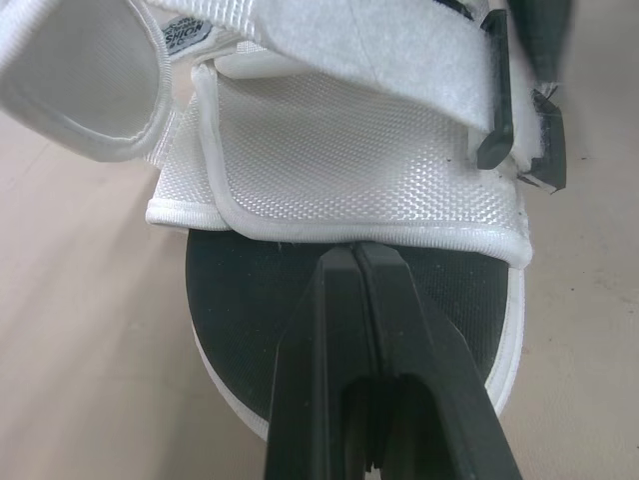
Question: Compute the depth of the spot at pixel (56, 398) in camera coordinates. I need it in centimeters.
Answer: 10.5 cm

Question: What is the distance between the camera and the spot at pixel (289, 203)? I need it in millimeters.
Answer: 102 mm

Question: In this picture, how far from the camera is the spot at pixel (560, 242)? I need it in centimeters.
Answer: 9.0 cm

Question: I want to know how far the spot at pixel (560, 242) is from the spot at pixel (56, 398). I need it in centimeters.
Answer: 13.5 cm

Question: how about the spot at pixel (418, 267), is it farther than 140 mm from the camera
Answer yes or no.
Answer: No

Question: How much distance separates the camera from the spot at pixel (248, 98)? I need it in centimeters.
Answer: 11.0 cm

